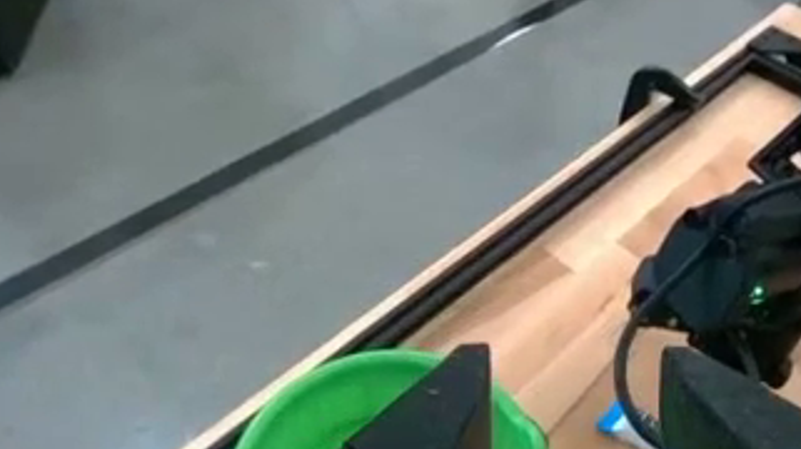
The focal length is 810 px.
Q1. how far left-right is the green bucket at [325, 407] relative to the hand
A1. Left: 11.6 cm.

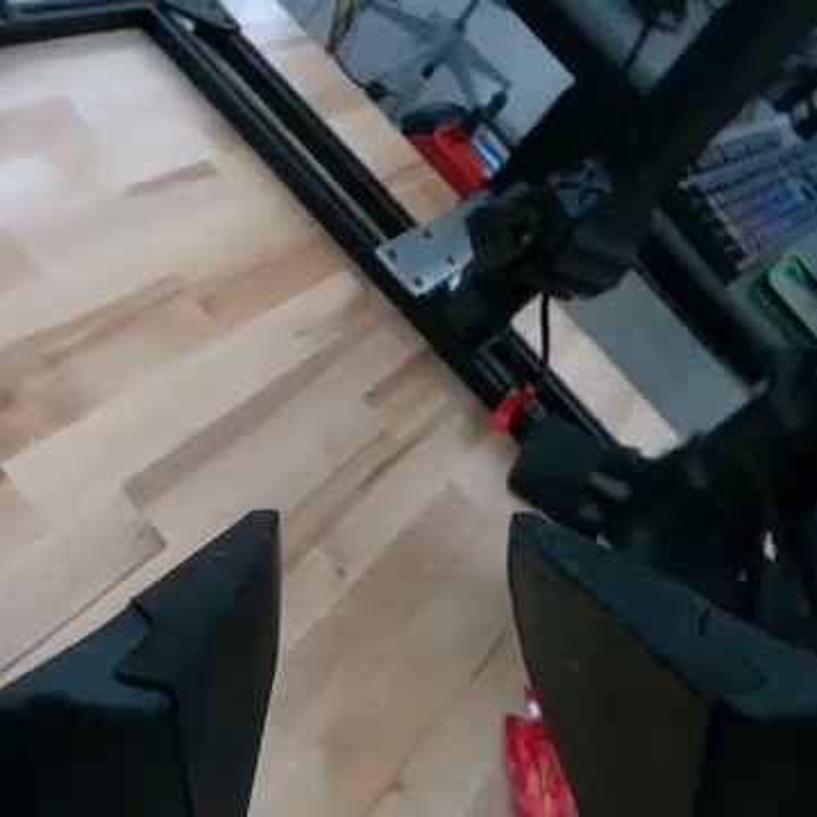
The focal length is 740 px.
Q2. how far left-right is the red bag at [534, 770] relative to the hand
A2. Right: 11.0 cm.

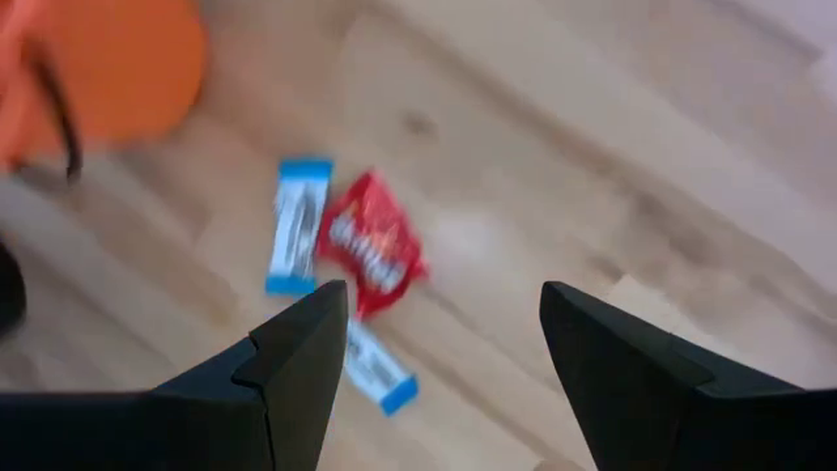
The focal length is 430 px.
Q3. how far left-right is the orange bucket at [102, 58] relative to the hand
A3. Left: 15.1 cm.

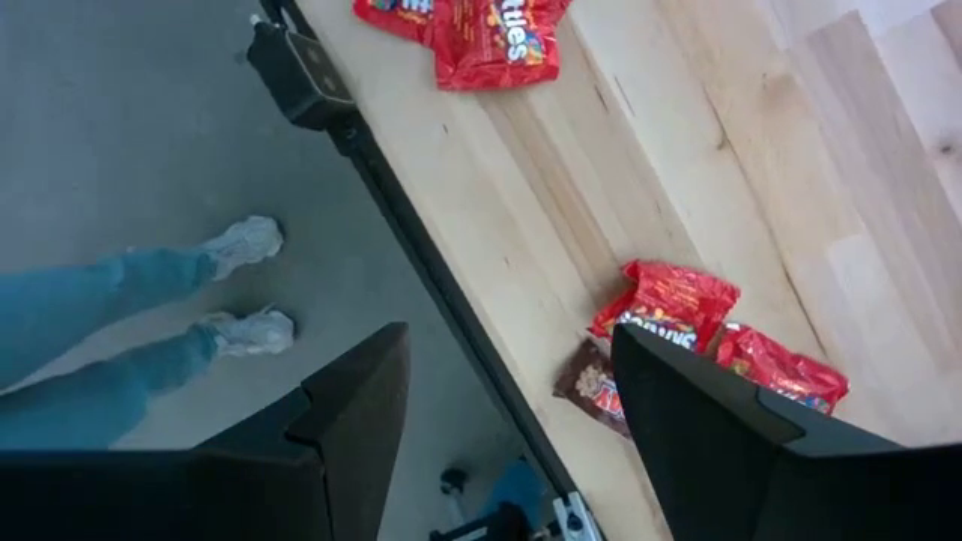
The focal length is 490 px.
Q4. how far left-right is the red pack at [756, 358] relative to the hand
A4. Right: 15.8 cm.

